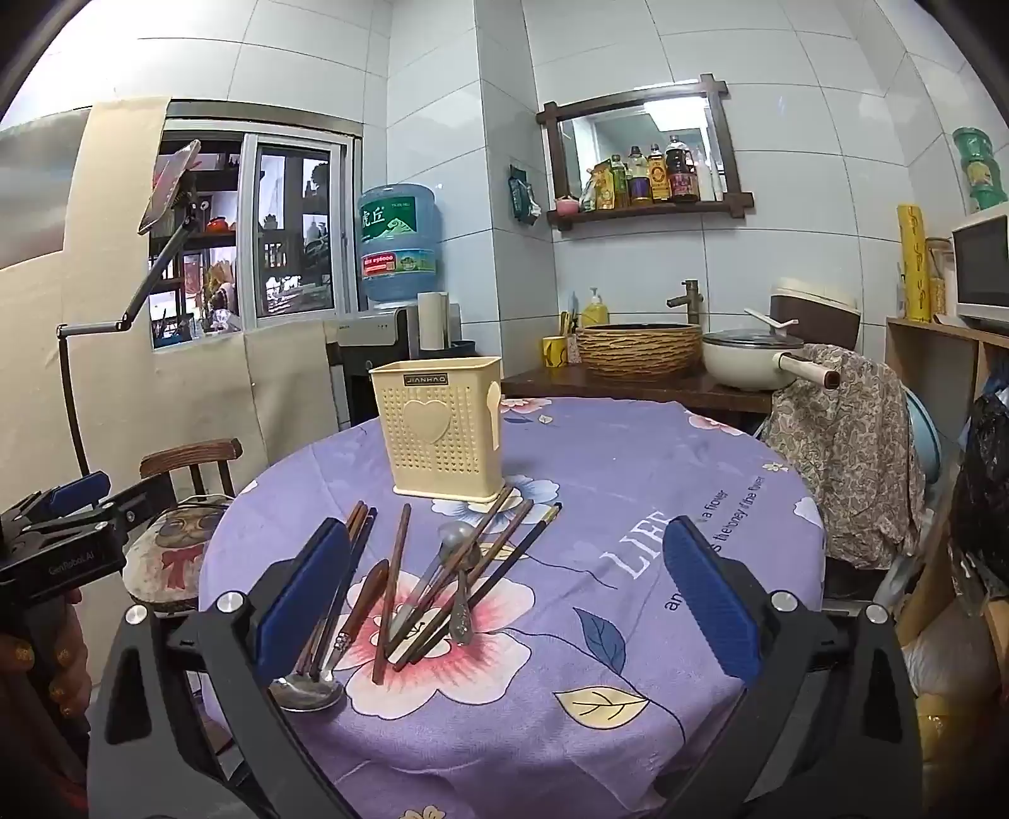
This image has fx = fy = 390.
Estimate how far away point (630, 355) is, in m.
0.957
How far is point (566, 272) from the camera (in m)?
1.440
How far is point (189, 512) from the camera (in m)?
0.582
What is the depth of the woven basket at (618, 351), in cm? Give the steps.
Real span ≈ 14.0 cm
Edge pixels: (639, 324), (640, 378)
Span in the image = √((640 - 639)² + (378 - 324)²) = 54 px
Distance = focal length × real span / span in the image = 390 × 14.0 / 54 = 101.1 cm
